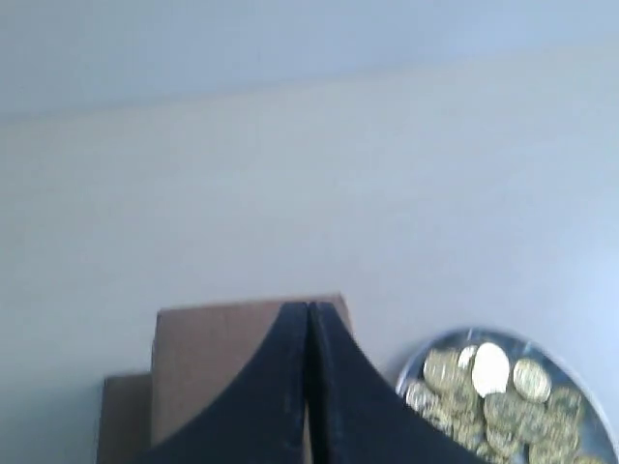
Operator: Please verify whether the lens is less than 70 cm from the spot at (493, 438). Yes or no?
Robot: Yes.
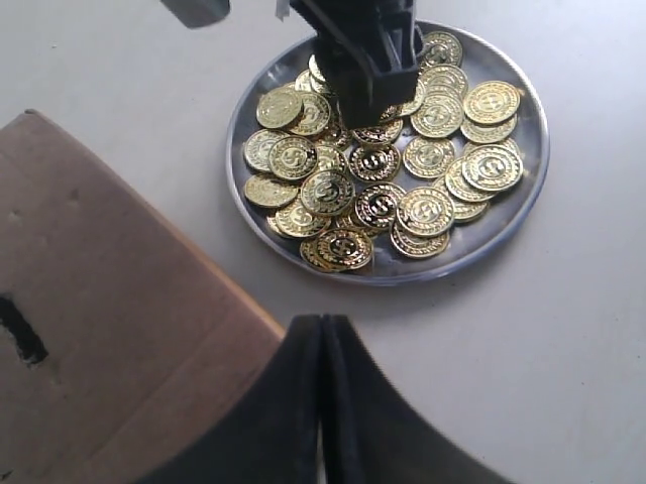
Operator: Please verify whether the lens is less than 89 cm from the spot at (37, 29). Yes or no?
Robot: Yes.
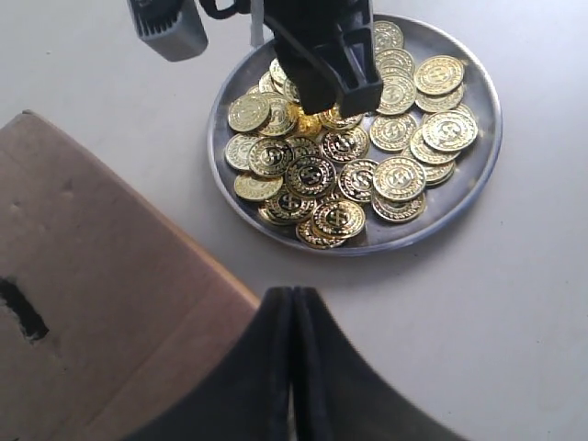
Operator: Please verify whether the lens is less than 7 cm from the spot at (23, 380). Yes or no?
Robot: No.
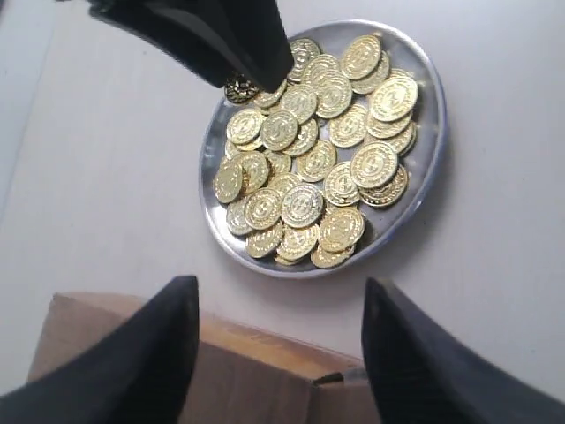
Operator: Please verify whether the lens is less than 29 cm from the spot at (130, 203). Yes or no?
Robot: No.
